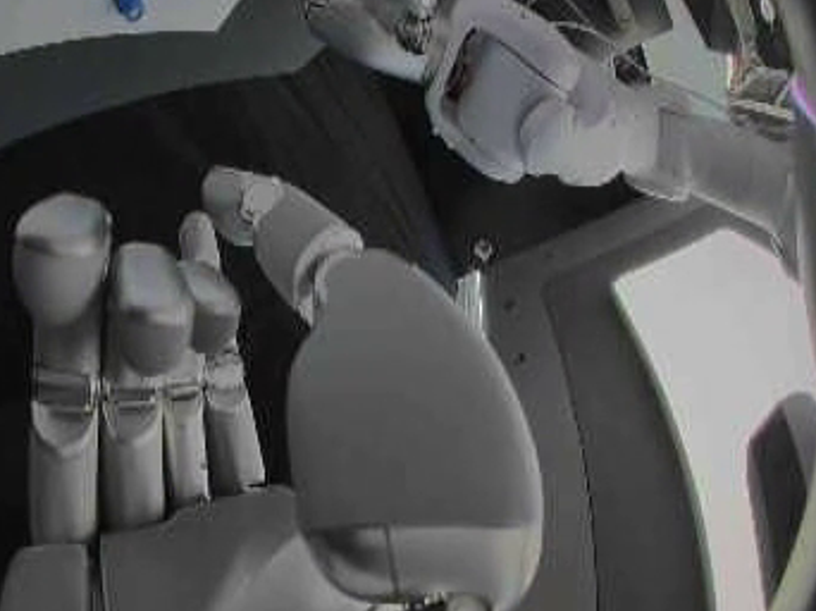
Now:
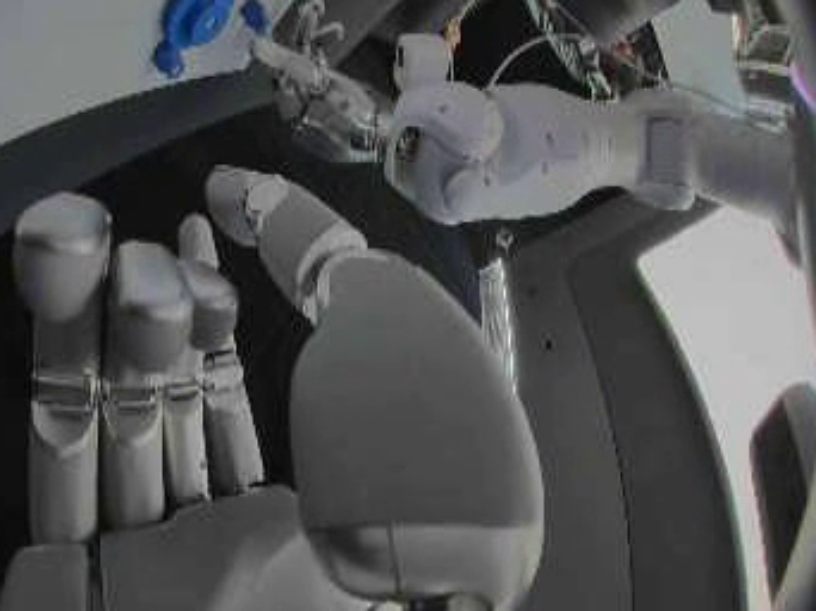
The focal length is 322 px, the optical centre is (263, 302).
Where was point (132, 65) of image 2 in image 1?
[93, 3]
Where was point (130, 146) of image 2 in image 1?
[93, 95]
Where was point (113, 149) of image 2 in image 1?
[75, 94]
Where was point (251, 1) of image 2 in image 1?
out of view
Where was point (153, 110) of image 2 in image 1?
[118, 60]
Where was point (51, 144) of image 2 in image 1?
[10, 76]
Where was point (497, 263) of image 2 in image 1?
[474, 275]
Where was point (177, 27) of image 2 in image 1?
out of view
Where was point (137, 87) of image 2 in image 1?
[98, 28]
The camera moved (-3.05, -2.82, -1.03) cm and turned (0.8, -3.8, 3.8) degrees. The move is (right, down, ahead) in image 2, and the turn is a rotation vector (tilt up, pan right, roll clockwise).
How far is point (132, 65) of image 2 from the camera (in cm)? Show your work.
Match in image 1: (93, 3)
Lens distortion: too large to triangulate
Depth: about 20.6 cm
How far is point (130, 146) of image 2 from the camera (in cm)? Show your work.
Match in image 1: (93, 95)
Lens distortion: too large to triangulate
Depth: about 32.5 cm
